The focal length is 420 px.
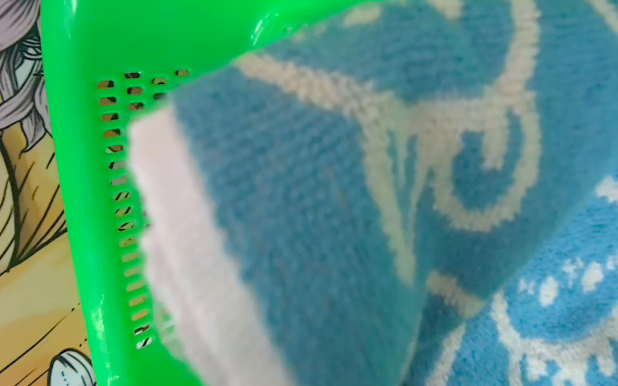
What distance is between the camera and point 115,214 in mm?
218

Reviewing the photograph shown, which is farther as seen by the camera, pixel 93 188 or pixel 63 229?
pixel 63 229

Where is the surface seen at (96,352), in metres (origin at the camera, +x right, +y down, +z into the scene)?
(-0.101, 0.070, 0.231)

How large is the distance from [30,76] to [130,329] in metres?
0.126

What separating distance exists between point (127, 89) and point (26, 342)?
12.7cm

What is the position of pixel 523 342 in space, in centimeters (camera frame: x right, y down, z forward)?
(5.9, 3.8, 11.3)

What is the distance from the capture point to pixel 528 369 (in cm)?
11.4

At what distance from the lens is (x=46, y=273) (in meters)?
0.238

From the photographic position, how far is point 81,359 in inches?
10.13

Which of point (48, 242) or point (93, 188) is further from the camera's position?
point (48, 242)

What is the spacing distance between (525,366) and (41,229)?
22.7 cm

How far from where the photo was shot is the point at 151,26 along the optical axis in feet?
0.668

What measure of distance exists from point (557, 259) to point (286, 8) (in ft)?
0.562

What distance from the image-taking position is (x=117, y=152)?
0.216m

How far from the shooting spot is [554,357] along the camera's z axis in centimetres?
11.5

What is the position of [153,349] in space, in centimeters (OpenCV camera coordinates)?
(-7.7, 7.3, 23.8)

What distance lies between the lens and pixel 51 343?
0.245 meters

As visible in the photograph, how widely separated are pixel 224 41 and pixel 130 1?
0.050 metres

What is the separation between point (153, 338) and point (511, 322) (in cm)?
18.7

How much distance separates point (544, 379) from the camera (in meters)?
0.115
